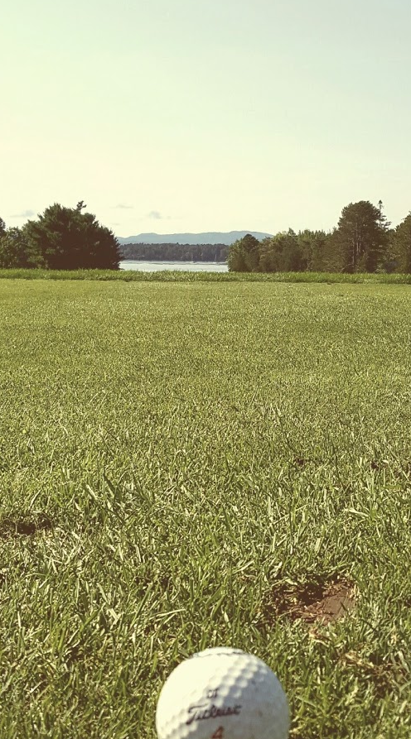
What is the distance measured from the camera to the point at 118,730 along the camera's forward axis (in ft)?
5.63

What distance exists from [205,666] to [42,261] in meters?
71.8

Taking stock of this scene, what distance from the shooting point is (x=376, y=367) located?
6841mm

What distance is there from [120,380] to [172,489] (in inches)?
116

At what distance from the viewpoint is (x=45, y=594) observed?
2.42 meters

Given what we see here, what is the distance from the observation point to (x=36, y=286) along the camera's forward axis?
21476mm

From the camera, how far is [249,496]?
3310 millimetres

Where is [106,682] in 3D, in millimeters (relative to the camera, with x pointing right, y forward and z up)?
(-260, 1913, -825)

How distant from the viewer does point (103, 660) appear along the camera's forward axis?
6.65 ft

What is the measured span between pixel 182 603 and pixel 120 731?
64 centimetres

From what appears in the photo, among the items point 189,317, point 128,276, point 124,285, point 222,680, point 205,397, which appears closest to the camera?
point 222,680

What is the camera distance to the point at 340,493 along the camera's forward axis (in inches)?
130

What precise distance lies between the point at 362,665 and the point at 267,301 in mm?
13693

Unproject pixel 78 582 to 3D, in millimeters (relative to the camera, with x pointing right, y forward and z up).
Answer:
(-434, 2505, -731)

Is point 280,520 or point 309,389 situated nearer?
point 280,520

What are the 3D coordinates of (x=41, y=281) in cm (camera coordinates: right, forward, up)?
(-556, 2525, 298)

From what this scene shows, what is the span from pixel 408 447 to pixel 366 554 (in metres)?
1.51

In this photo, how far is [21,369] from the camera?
683cm

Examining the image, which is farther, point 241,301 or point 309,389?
point 241,301

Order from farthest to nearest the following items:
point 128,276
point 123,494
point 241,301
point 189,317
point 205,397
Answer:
point 128,276, point 241,301, point 189,317, point 205,397, point 123,494

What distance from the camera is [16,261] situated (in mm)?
77634

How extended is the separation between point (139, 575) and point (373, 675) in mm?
923

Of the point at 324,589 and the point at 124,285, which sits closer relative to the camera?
the point at 324,589
